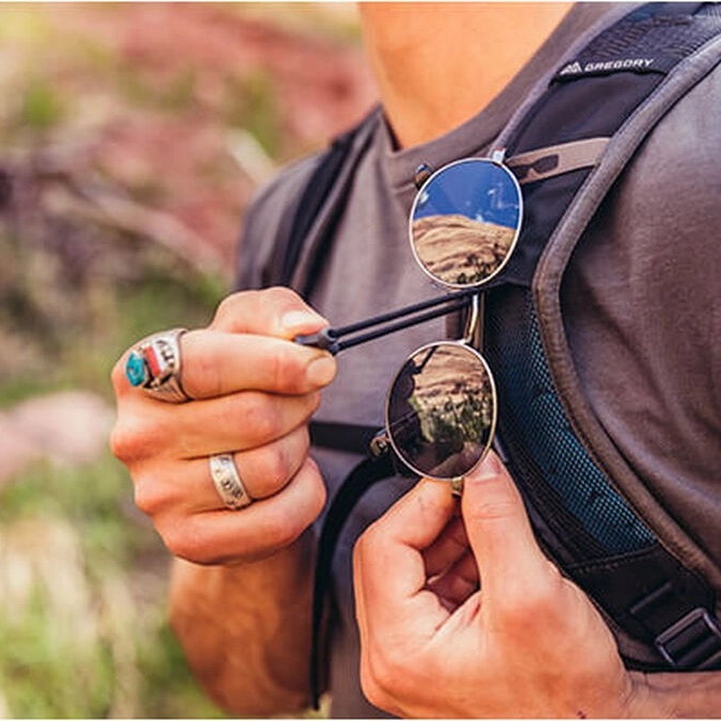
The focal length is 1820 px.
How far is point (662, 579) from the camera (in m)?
0.672
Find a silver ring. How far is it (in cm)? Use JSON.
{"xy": [158, 366], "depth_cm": 64.9}
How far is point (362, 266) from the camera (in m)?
0.810
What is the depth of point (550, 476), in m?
0.669
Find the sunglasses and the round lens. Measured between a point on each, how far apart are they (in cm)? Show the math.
Sunglasses: at (447, 370), depth ~ 66.3 cm
Round lens: at (441, 410), depth ~ 66.3 cm
Difference across the image ~ 1.5 cm
Depth difference = 66.3 - 66.3 = 0.0 cm
Total distance = sqrt(difference across the image**2 + depth difference**2) = sqrt(1.5**2 + 0.0**2) = 1.5 cm
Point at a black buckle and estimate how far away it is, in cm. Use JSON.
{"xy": [683, 630], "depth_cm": 68.0}
